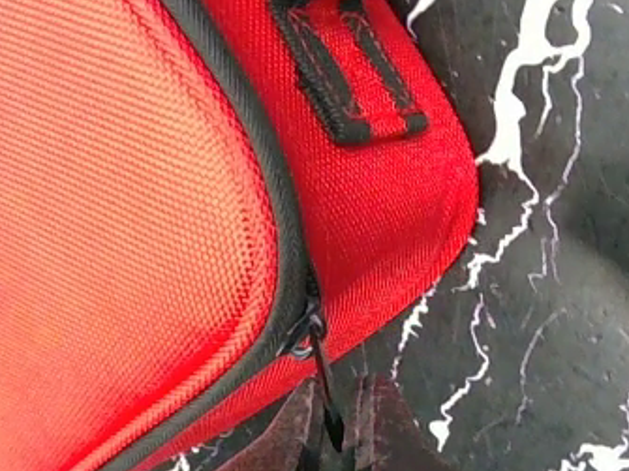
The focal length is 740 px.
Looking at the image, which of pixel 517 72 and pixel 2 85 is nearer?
pixel 2 85

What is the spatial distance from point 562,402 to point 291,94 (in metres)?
0.124

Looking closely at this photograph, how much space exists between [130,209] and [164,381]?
0.037m

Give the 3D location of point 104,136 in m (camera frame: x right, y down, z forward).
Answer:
(-0.042, -0.020, 0.154)

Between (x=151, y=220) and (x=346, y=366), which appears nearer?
(x=151, y=220)

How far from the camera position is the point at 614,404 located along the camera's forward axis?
202mm

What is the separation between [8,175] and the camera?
17.3cm

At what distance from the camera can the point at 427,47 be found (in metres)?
0.219

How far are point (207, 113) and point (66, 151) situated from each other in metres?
0.036

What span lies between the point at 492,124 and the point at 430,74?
0.023m

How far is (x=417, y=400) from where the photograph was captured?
9.68 inches

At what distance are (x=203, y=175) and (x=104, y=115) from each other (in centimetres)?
2.6

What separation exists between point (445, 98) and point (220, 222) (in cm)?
10.1

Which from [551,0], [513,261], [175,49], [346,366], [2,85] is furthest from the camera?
[346,366]

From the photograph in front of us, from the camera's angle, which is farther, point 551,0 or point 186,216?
point 551,0

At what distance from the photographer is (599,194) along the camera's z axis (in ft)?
0.638

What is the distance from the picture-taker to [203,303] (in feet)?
0.483

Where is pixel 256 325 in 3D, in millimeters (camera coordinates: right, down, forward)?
(-11, 17, 143)

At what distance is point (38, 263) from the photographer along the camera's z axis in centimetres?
17.4

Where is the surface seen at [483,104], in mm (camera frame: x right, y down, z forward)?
(48, -37, 211)

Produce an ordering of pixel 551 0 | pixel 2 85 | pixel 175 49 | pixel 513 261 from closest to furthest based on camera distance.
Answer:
pixel 175 49, pixel 2 85, pixel 551 0, pixel 513 261

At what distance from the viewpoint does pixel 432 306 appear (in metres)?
0.235

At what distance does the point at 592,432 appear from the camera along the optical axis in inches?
8.20
